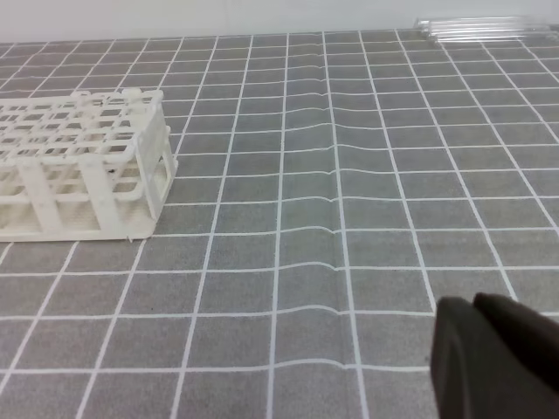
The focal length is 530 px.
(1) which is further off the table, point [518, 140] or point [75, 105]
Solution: point [75, 105]
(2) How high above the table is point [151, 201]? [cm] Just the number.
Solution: 2.2
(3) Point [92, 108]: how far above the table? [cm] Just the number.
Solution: 6.6
